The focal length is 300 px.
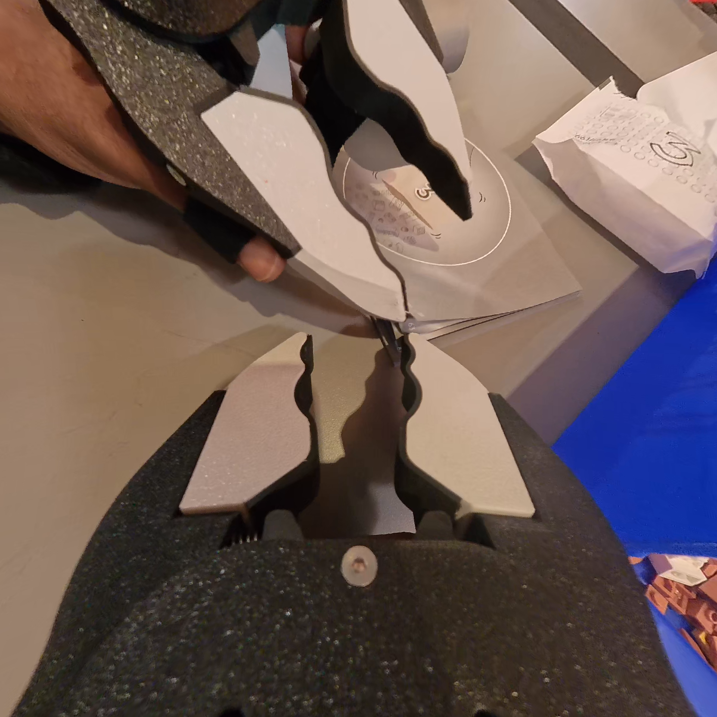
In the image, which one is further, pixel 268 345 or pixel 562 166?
pixel 562 166

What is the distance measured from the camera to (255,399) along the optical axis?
0.293 ft

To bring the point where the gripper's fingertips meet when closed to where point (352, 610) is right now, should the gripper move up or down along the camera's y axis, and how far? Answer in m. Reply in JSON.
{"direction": "down", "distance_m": 0.047}

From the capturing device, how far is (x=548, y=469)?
7.1 centimetres

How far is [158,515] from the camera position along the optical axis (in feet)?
0.196

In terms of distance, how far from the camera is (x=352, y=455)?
143 millimetres

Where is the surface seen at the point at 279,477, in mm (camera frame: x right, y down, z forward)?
(-18, 27, 67)

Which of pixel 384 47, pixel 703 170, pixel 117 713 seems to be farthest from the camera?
pixel 703 170

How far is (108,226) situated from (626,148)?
0.997 ft

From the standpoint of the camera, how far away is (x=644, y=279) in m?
0.192

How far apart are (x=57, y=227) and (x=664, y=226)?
0.335 meters

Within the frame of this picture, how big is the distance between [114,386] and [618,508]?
19.6 cm

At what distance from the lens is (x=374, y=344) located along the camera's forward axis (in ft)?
0.526

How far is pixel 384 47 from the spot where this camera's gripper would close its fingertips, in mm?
103

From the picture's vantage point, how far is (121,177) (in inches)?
4.13

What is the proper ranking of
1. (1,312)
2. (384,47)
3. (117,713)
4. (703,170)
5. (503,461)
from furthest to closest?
(703,170), (1,312), (384,47), (503,461), (117,713)

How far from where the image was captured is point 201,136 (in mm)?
78

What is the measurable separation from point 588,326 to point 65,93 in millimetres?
246

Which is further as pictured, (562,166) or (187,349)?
(562,166)

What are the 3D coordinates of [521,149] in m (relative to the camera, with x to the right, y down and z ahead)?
(0.115, -0.148, 0.213)

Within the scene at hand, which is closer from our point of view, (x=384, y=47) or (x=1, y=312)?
(x=384, y=47)

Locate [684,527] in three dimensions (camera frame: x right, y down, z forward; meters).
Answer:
(0.069, 0.036, 0.064)

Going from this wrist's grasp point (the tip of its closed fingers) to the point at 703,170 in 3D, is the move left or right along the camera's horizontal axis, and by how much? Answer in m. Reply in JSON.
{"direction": "right", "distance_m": 0.210}

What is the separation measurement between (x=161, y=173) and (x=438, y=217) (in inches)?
5.78

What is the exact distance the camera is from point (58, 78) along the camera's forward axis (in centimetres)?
8.6

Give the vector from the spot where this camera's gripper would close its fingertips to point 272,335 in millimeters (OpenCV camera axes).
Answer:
(-44, -3, 11)

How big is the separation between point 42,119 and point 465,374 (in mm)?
160
